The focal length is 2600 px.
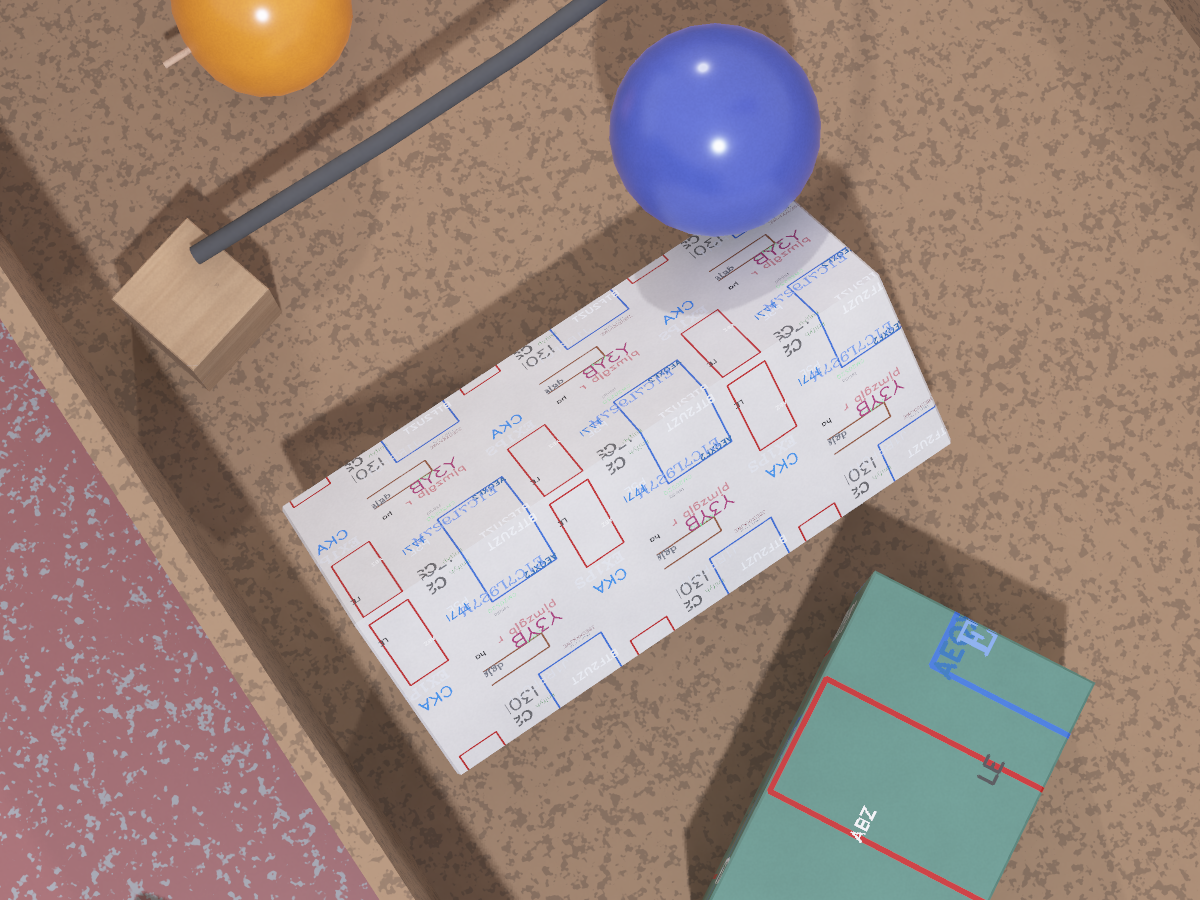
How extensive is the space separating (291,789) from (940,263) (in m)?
0.29

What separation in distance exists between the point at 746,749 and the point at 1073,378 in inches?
6.70

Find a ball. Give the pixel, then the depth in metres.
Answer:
(715, 130), 0.789 metres

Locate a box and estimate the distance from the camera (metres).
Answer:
(620,476), 0.792 metres

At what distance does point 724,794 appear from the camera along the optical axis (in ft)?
2.86

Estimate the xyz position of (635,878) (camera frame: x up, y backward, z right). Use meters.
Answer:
(-0.142, -0.866, 0.012)

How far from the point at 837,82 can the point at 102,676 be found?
0.33m

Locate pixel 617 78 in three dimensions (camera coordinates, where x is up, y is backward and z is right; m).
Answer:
(0.130, -0.912, 0.006)

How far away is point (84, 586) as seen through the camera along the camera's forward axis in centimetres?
88.6

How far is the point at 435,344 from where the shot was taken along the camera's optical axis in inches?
35.30

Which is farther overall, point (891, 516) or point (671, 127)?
point (891, 516)

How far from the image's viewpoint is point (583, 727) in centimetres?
87.4

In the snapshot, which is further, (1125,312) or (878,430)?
(1125,312)

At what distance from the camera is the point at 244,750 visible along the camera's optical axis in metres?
0.88

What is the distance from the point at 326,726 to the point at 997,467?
0.24 meters

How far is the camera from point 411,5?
0.92 metres

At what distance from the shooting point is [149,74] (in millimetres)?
913

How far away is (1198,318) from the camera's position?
0.90 meters
